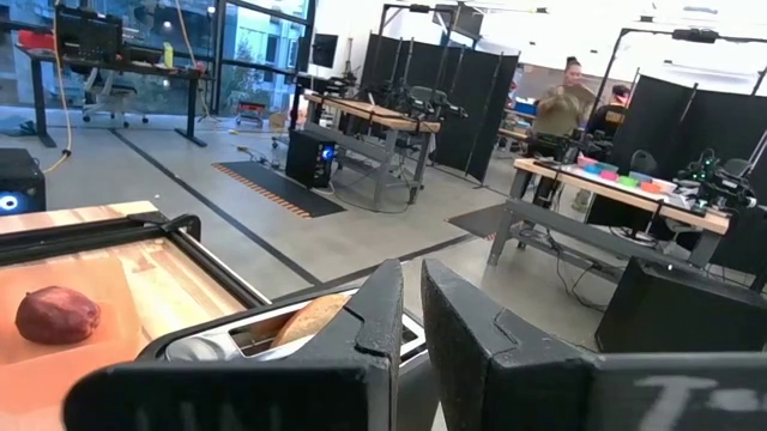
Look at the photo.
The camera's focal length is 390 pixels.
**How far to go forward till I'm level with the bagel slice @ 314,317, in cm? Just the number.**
16.5

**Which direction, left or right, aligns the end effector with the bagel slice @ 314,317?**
left

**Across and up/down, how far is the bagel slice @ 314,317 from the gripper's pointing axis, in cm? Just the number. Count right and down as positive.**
(-6.3, 13.0)

